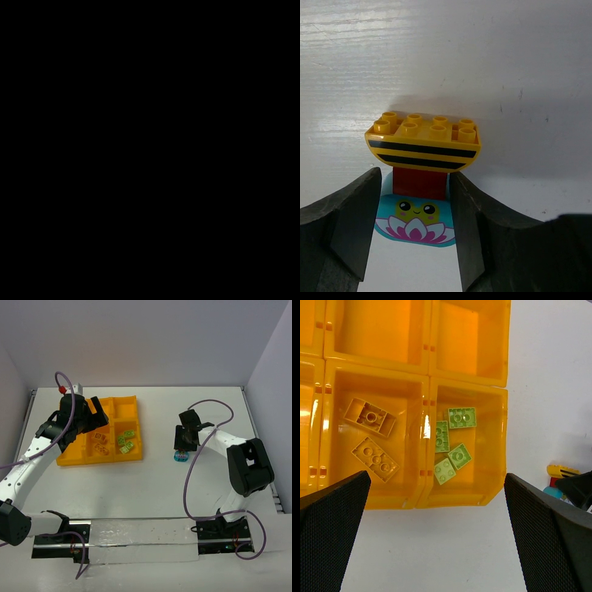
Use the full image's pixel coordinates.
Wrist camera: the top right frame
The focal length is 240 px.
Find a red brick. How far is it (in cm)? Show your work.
Position in the image: (419, 182)
Opposite edges: (392, 180), (445, 186)
Span in the image = √((445 − 392)² + (186 − 180)²) = 53 px
Physical span ≈ 3.1 cm
Distance = focal length × physical span / span in the image = 240 × 3.1 / 53 = 14.0 cm
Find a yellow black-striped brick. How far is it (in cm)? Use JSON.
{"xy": [424, 143], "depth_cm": 12.5}
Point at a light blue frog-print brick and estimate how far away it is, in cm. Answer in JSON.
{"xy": [415, 222], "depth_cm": 14.6}
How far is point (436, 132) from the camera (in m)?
0.128
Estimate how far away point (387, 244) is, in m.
0.205
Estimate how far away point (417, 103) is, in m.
0.151
